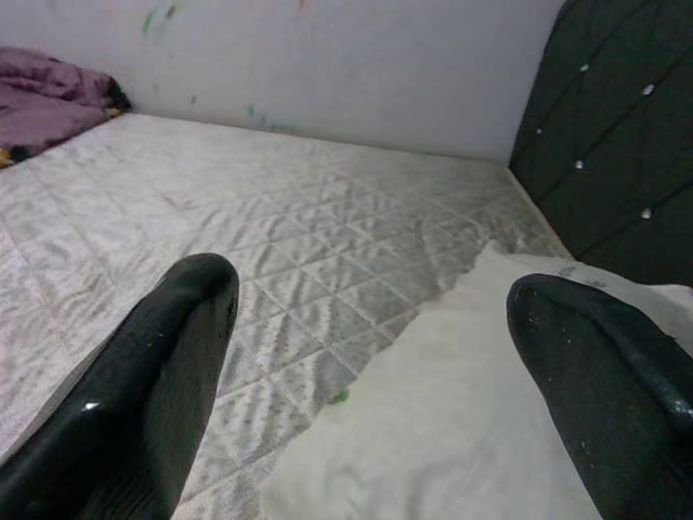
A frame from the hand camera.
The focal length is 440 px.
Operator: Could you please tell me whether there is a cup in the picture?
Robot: No, there isn't.
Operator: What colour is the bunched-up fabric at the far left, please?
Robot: Mostly purple.
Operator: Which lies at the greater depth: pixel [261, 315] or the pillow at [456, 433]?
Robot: pixel [261, 315]
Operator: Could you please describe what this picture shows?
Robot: Two black gripper fingers reach over a bed with a pale quilted cover, with a white pillow on the right, a dark studded headboard, purple fabric at the left and a marked pale wall behind.
